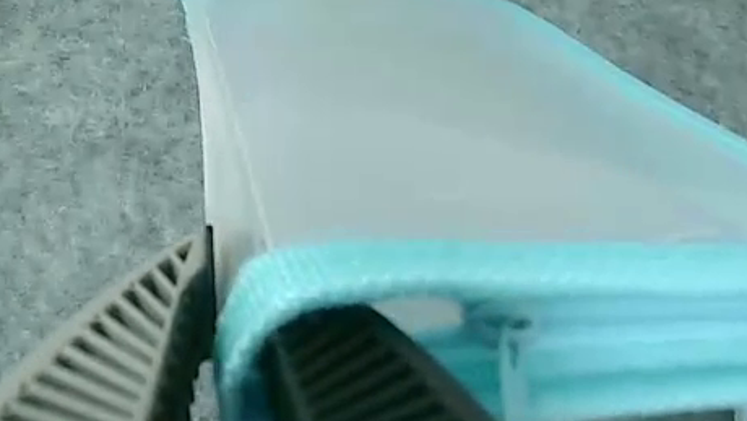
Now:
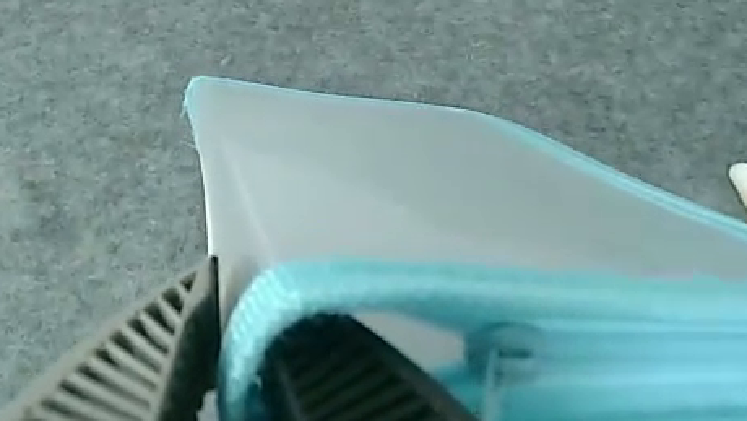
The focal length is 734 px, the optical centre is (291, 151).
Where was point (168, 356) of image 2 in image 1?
on the gripper
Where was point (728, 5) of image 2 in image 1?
out of view
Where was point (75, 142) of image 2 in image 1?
out of view
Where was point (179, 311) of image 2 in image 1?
on the gripper
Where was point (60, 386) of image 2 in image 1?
on the gripper
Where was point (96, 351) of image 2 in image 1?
on the gripper
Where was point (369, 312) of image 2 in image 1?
moved
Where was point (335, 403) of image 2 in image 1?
on the gripper
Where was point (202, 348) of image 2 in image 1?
on the gripper
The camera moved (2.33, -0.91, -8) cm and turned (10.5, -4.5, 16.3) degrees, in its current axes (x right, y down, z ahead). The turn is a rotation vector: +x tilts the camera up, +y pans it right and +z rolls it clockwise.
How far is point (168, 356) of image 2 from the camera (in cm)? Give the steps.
Match in image 1: it moves with the camera, so can't triangulate
Estimated depth ≈ 9.5 cm
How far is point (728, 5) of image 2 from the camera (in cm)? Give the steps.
Match in image 1: out of view, so can't triangulate
Estimated depth ≈ 38.7 cm
